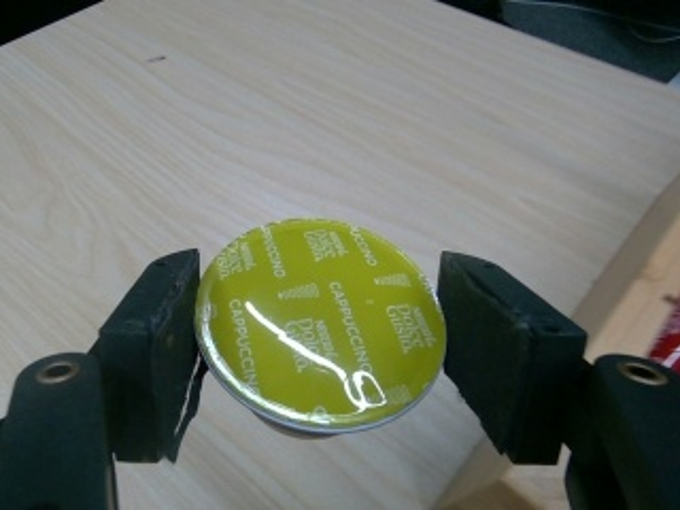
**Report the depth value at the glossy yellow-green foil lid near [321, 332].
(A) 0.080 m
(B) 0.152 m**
A

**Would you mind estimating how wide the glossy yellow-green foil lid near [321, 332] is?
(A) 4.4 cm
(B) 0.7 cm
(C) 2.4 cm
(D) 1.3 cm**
A

